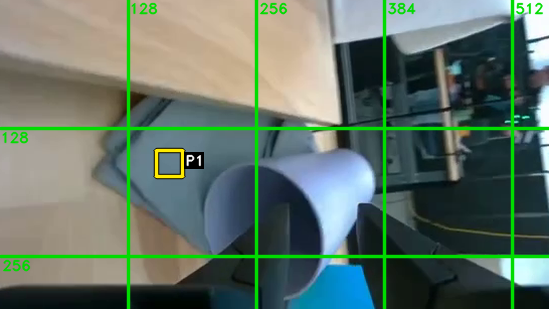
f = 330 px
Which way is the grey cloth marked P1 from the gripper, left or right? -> Left.
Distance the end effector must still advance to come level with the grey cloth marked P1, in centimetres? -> 6.8 cm or so.
